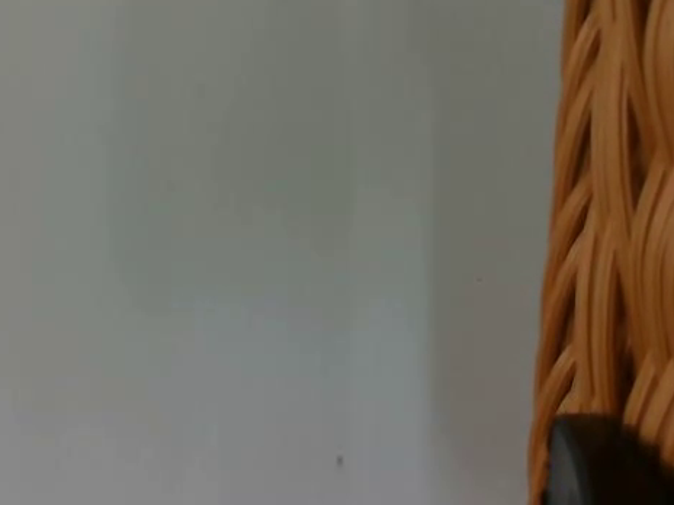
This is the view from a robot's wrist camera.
Prompt: Does the spot at pixel (x=533, y=145) appear closer to the camera than the spot at pixel (x=31, y=118) in this picture?
Response: no

Prompt: So how far is the spot at pixel (x=342, y=199) from the spot at pixel (x=34, y=89)? Report lengths in millimeters.
Response: 87 millimetres

Prompt: What's the depth to the spot at pixel (x=342, y=199)? Report lengths in millimeters.
Response: 247 millimetres

